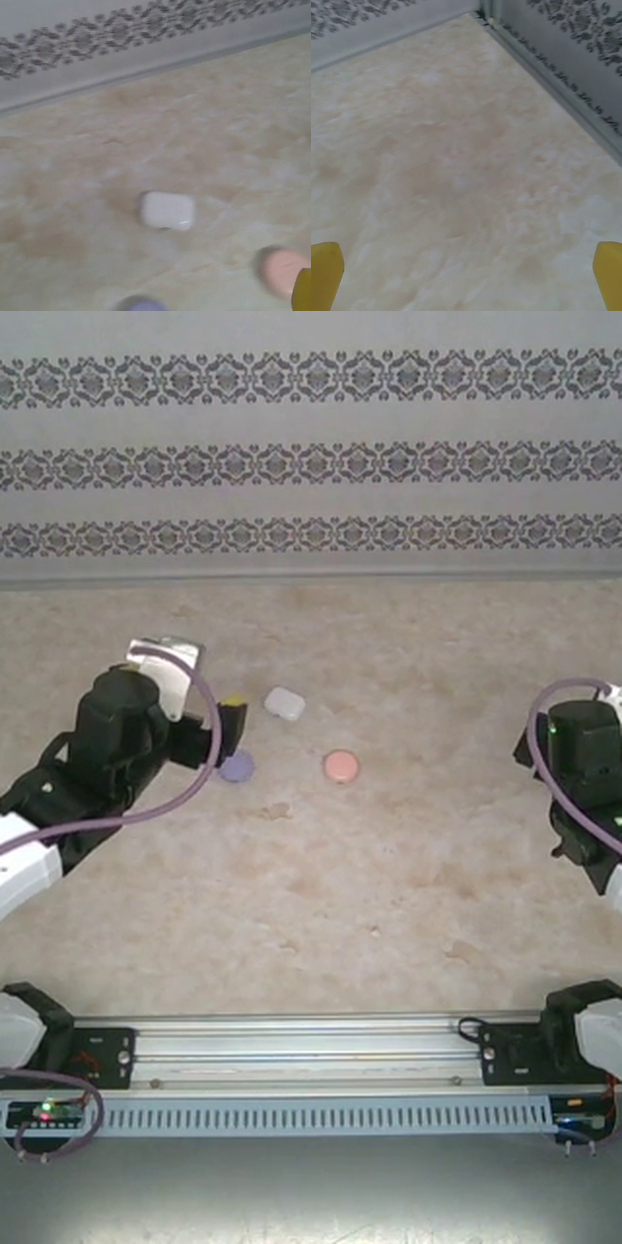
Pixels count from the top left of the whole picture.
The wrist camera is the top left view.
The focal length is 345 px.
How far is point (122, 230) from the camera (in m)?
0.392
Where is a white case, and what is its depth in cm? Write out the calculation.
Location: (167, 210)
Edges: (139, 208), (195, 213)
Size in the image = sqrt((195 - 139)^2 + (213 - 208)^2) = 56 px
Actual size ≈ 6.3 cm
Distance from the camera = focal length * actual size / size in the image = 345 * 6.3 / 56 = 38.8 cm
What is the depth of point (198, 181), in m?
0.428
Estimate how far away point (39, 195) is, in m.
0.431
